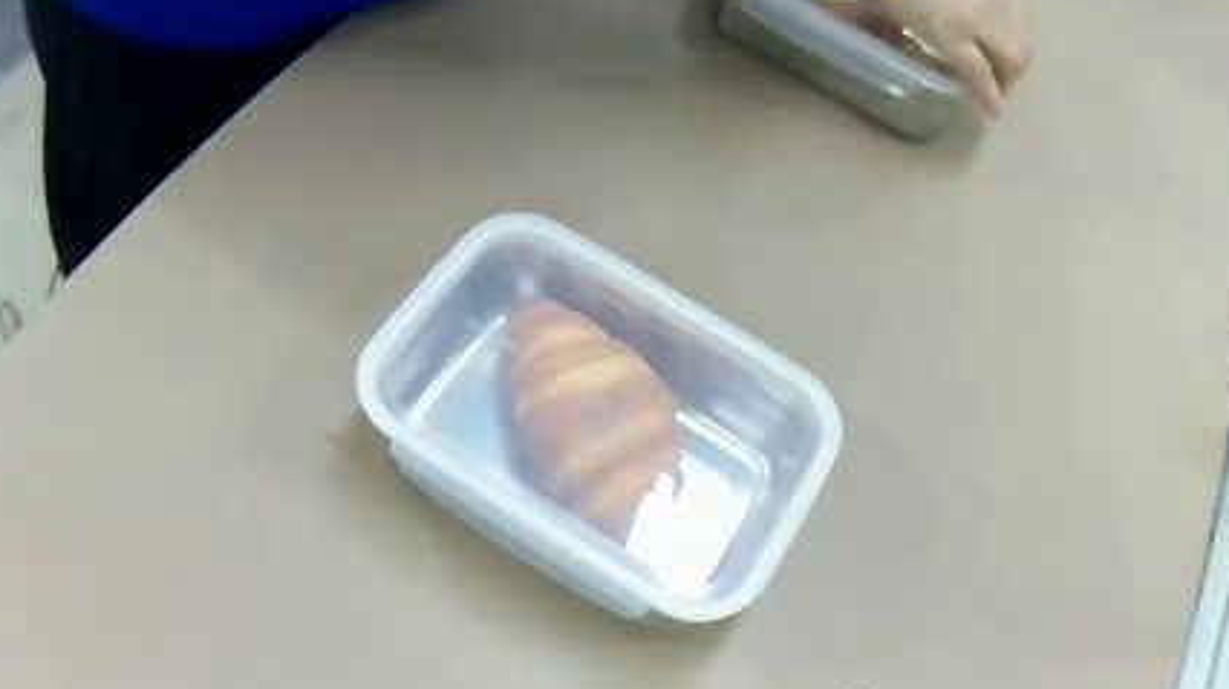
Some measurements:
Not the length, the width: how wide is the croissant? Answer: 9.3 centimetres
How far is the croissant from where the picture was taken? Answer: 45.2 centimetres
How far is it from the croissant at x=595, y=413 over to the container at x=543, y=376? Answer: 3.0 centimetres
